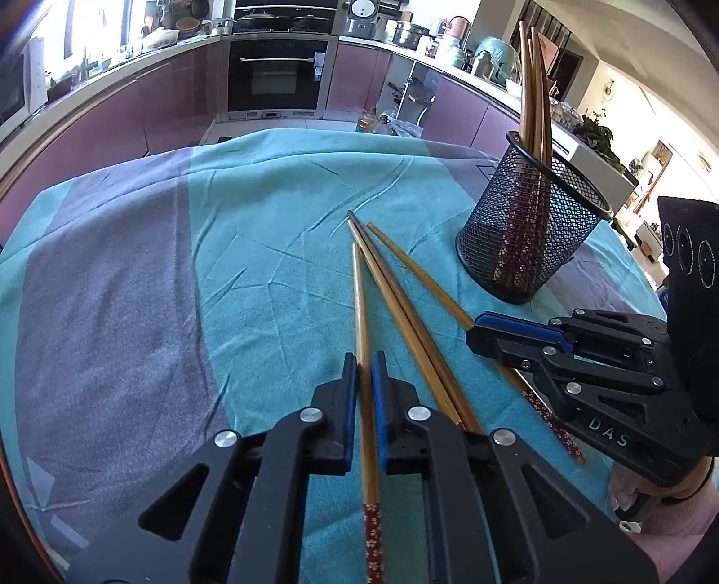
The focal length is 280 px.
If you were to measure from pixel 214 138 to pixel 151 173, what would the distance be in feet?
6.100

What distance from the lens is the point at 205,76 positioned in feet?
3.826

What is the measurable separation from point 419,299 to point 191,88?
1.703 m

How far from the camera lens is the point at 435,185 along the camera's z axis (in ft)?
0.765

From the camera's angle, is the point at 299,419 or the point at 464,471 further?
the point at 299,419

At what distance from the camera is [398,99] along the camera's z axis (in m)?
1.420

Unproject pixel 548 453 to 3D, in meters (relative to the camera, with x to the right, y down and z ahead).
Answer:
(0.105, 0.093, 0.109)

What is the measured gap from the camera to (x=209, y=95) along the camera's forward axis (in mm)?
1353

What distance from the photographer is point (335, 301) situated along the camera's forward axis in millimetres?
141

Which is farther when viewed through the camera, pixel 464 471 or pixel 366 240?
pixel 366 240

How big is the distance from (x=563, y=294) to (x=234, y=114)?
2.330m

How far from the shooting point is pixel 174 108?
0.838 m

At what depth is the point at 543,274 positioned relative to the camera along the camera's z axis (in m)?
0.155

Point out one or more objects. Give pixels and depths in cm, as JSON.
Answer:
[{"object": "counter", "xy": [269, 202], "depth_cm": 17.4}]

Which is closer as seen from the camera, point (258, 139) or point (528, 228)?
point (528, 228)

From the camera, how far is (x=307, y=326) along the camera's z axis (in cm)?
13.0

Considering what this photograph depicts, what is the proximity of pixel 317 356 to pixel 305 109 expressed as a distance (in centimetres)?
228.9

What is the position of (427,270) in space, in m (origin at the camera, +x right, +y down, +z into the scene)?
(0.041, -0.011, 0.168)
